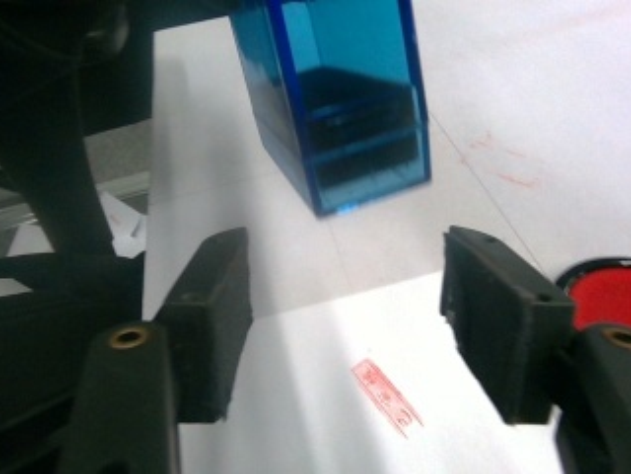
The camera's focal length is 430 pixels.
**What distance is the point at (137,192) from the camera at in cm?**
123.2

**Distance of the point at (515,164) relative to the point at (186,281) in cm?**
23.0

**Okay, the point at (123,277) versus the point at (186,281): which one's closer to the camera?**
point at (186,281)

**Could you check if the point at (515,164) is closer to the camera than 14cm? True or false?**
False.

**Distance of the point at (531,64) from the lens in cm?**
31.7

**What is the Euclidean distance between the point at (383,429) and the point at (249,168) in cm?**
17.9

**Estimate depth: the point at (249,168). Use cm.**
28.1

